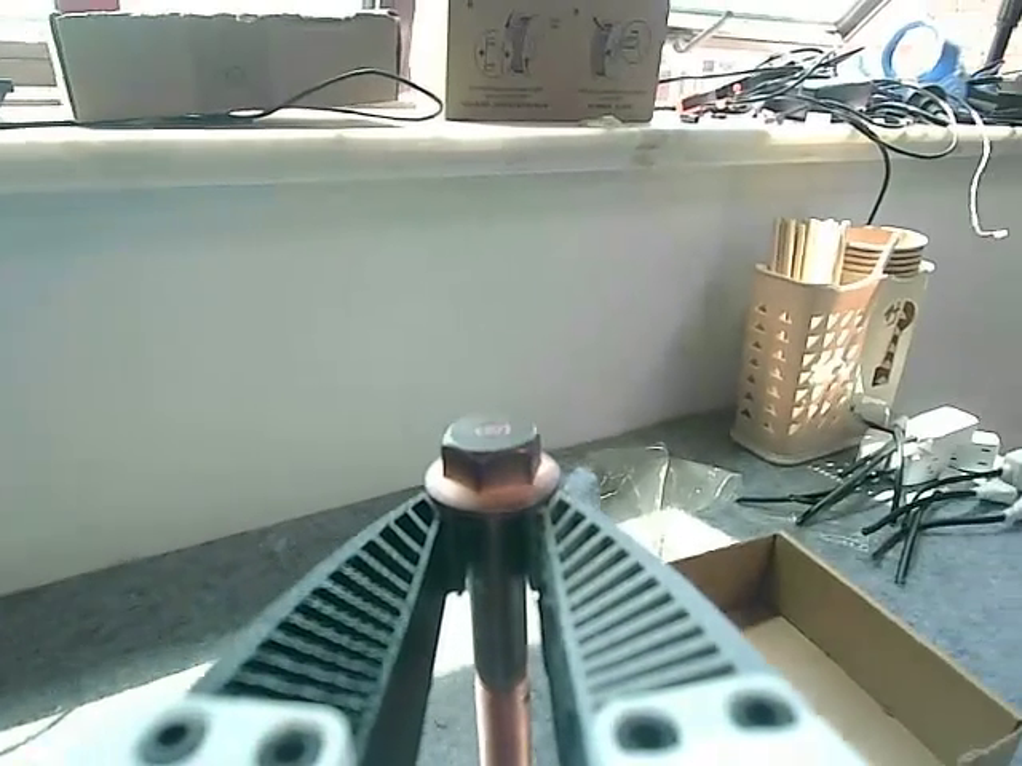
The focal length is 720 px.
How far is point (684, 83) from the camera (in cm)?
68.6
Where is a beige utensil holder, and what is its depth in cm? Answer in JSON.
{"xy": [807, 327], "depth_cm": 56.5}
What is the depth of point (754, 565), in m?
0.435
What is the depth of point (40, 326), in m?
0.409
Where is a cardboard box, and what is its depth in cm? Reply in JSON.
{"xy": [168, 64], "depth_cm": 39.9}
